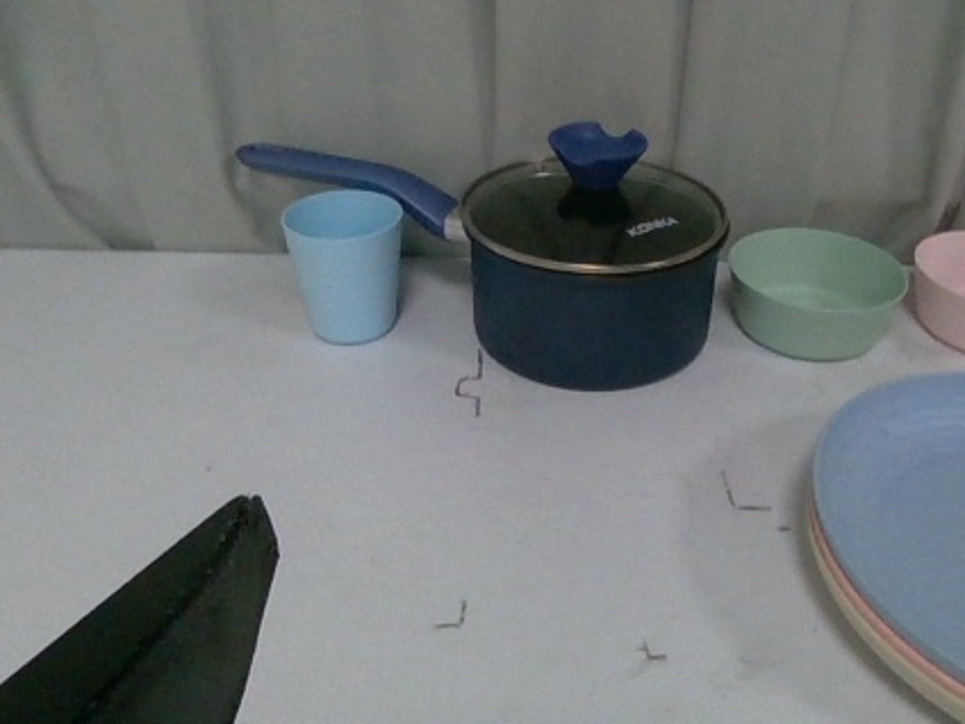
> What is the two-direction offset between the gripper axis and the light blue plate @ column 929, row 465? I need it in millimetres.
Right: 200 mm, down: 245 mm
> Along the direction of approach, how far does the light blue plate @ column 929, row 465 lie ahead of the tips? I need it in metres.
Roughly 0.303 m
